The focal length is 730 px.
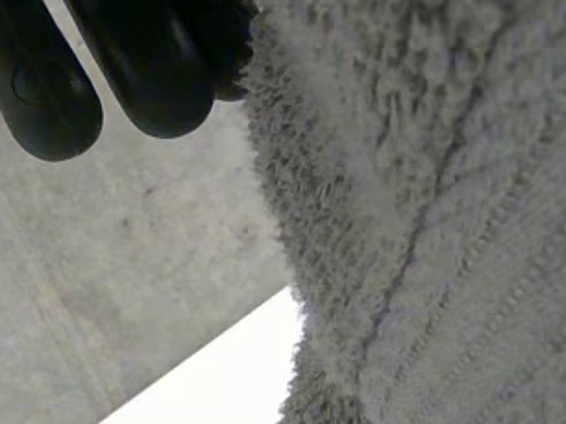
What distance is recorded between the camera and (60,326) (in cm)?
68.5

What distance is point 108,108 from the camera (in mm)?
704

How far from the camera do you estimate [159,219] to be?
736 mm

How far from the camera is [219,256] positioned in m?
0.77

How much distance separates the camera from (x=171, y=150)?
74.0 centimetres

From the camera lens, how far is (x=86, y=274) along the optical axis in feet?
2.29

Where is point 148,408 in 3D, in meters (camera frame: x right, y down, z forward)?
(-0.124, 0.179, 0.681)

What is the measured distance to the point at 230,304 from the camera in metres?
0.78

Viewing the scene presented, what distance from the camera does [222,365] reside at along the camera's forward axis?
690 millimetres

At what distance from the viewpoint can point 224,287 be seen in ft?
2.54
